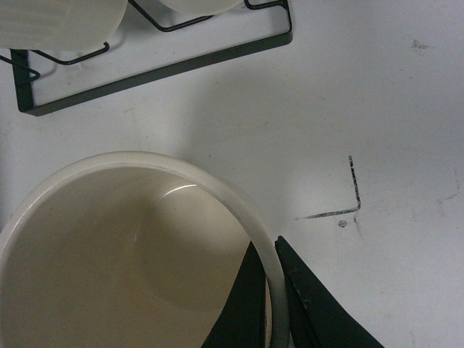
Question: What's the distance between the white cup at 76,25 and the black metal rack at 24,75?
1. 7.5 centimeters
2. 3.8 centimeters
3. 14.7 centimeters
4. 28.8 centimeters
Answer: 3

